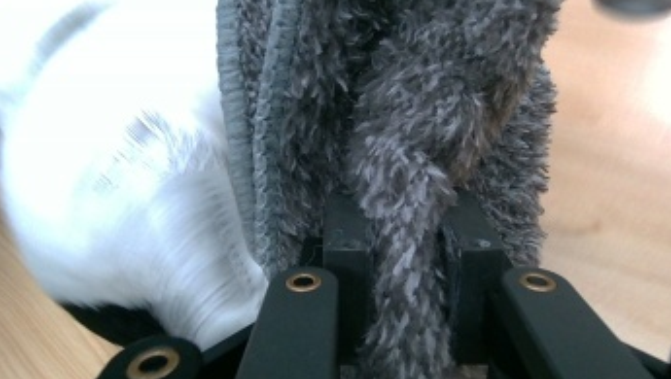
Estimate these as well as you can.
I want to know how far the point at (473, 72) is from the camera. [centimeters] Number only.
8.5
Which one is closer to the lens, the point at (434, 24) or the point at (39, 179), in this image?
point at (434, 24)
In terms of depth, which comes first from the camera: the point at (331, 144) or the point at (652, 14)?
point at (331, 144)
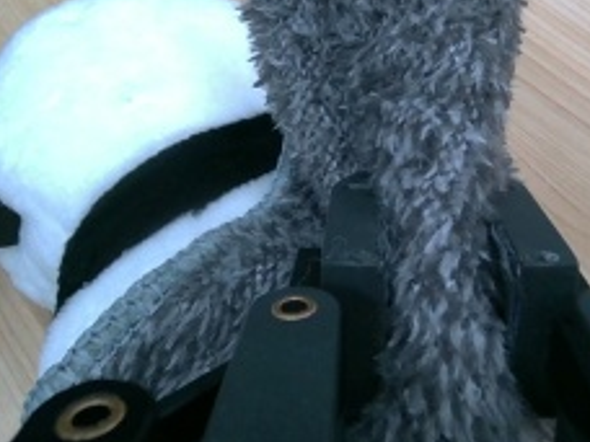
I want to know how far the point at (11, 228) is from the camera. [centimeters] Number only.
20.8
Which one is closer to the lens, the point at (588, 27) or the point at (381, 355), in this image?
point at (381, 355)
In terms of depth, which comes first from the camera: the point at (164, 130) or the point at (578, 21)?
point at (164, 130)
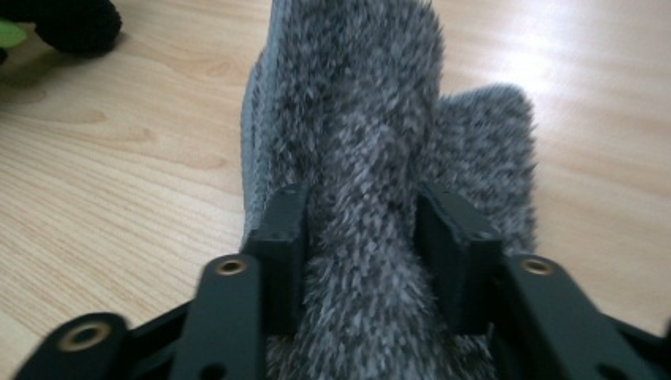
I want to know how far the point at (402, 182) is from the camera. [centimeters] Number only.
9.8
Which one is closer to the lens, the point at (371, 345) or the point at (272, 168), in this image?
point at (371, 345)
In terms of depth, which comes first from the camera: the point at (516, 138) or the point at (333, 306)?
point at (333, 306)
